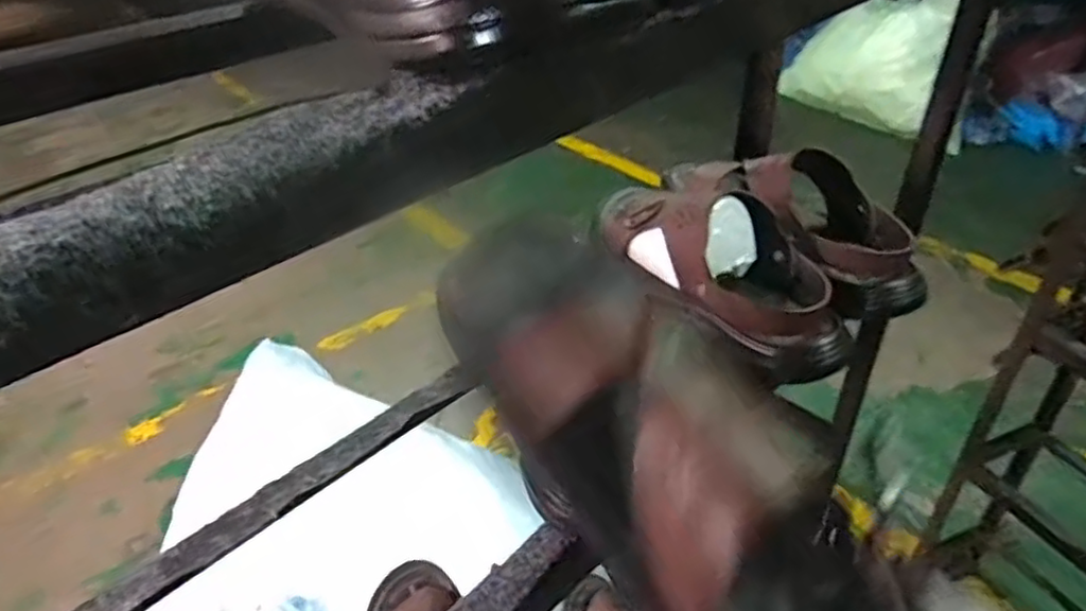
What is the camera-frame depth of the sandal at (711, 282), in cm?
59.4
